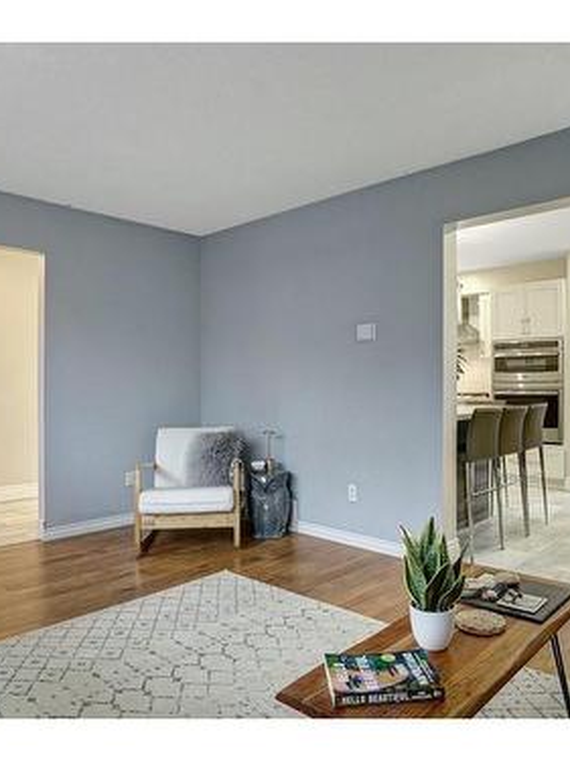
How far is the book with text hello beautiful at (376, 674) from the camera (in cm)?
135.4
